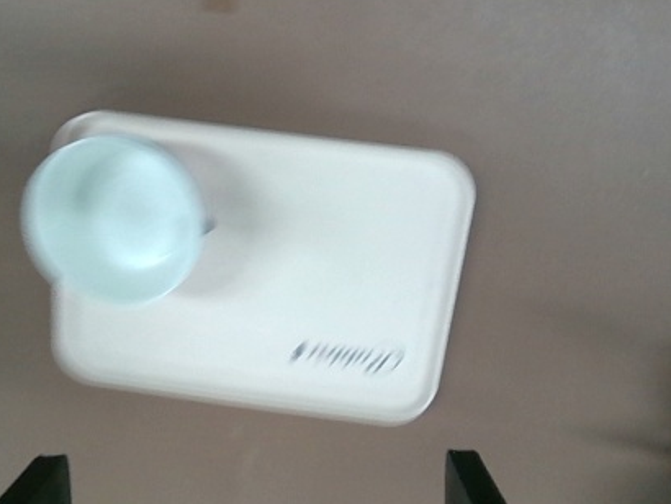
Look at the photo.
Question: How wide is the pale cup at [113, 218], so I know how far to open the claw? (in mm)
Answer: Something like 122 mm.

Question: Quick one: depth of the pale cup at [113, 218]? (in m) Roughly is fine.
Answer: It's about 0.47 m away.

